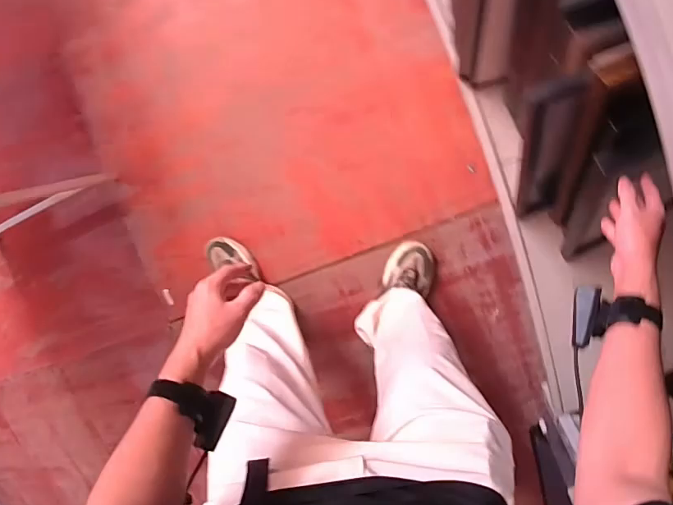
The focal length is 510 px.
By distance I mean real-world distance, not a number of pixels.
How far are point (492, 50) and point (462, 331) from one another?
0.80 meters

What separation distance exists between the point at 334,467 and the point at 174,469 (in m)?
0.22

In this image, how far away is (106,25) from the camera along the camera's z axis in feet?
4.04

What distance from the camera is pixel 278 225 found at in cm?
130.7

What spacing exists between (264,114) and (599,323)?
0.98m

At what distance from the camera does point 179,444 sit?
1.469ft

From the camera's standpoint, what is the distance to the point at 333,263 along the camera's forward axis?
1.32 m

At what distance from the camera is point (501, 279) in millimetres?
1281

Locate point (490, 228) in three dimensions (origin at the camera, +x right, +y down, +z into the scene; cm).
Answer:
(39.2, -5.7, 125.5)

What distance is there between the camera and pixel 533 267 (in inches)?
42.38

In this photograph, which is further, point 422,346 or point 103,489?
point 422,346

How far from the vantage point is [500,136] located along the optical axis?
40.47 inches

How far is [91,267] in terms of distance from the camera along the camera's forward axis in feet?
4.58

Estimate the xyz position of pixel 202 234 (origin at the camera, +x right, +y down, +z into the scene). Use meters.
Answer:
(-0.358, -0.045, 1.325)

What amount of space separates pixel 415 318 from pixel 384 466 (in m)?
0.42

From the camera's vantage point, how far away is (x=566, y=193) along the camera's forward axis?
0.85 m

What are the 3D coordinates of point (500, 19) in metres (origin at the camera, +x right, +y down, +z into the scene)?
(0.251, -0.352, 0.685)

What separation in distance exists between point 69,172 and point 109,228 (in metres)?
0.21

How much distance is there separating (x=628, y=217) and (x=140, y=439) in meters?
0.57
